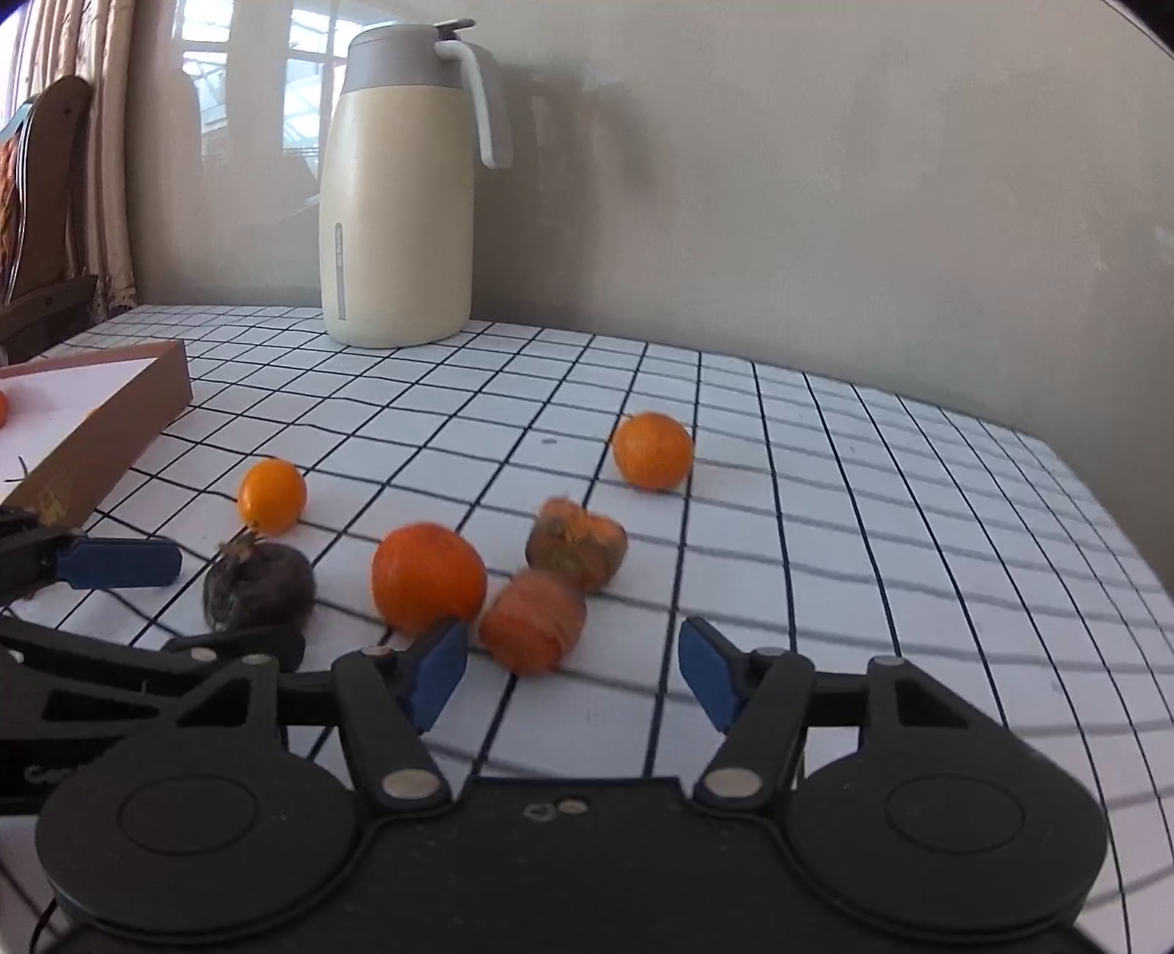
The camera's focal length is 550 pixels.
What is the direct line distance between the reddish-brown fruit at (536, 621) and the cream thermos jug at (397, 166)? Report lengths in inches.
It comes to 14.2 inches.
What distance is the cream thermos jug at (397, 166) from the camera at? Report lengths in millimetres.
Estimated at 345 millimetres.
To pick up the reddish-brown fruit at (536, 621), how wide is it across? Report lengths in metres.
Just about 0.034 metres.
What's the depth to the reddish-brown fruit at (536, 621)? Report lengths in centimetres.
16.2 centimetres, roughly.
